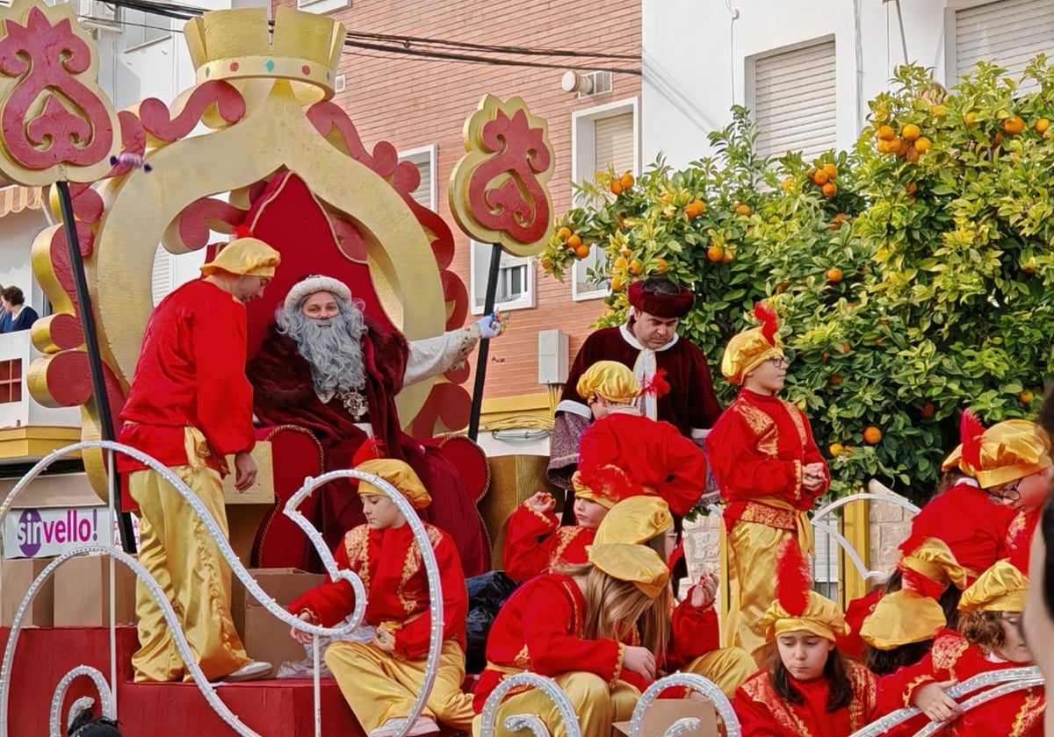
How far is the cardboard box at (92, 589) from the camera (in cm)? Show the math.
Opposite edges: (53, 591), (135, 591)
Actual size ~ 28.4 cm
Size in the image = 135 - 53 = 82 px
Focal length ~ 1750 px
Distance = focal length * actual size / size in the image = 1750 * 28.4 / 82 = 606.1 cm
